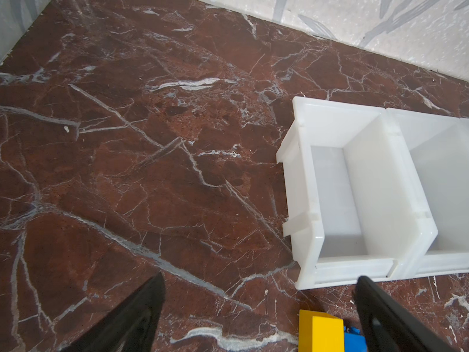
The yellow brick — left of the gripper or not? Format: JSON
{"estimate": false}
Estimate how far the blue lego at pixel <350, 335> sits to the left or right of the gripper tips. [inches] Format: JSON Use signs: + is left.
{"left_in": -3.7}
Determine if the end effector, advanced 4 in along its pointing direction, would still be short of the blue lego at pixel <350, 335>. Format: JSON
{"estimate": false}
